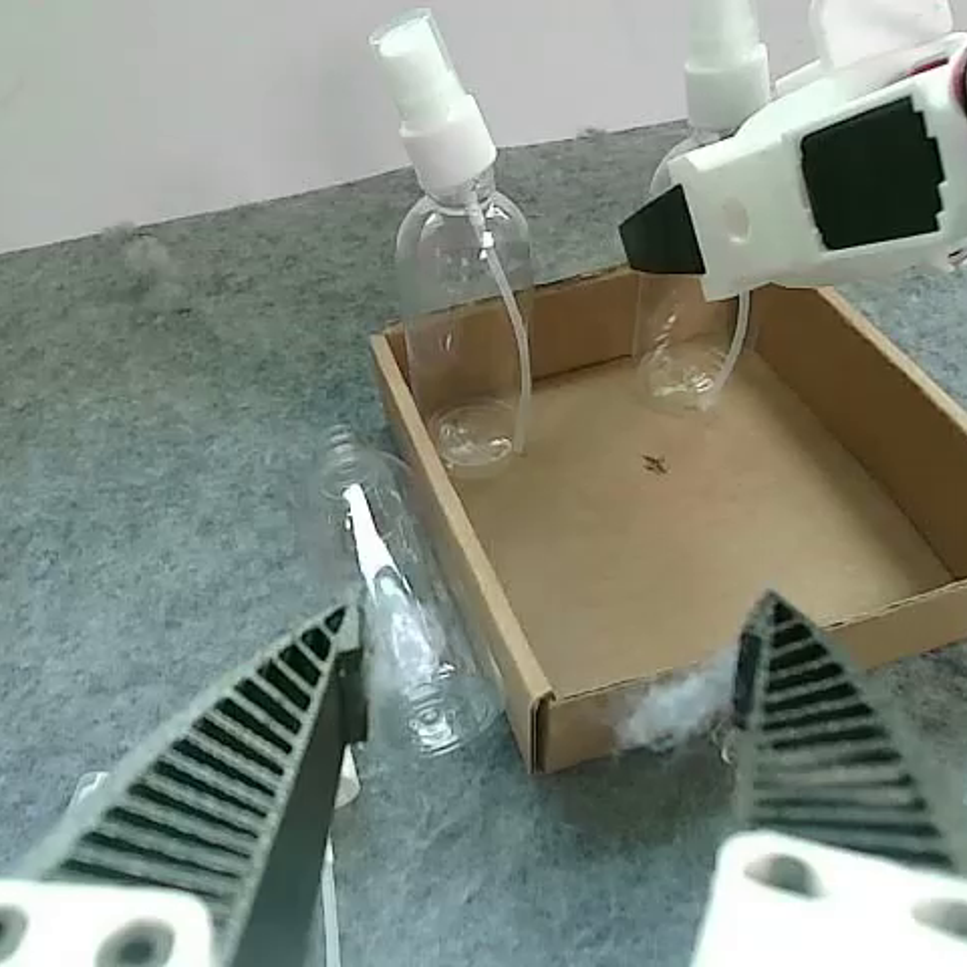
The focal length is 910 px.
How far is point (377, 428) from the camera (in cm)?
33.9
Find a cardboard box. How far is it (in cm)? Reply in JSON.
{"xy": [839, 484], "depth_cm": 30.4}
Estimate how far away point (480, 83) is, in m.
0.437
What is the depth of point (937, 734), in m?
0.244
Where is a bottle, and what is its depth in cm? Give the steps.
Pixel: (462, 240)
Edges: (398, 248), (528, 234)
Size in the image = √((528 - 398)² + (248 - 234)²) = 131 px
Physical size ≈ 3.9 cm
Depth = focal length × physical size / size in the image = 910 × 3.9 / 131 = 27.1 cm
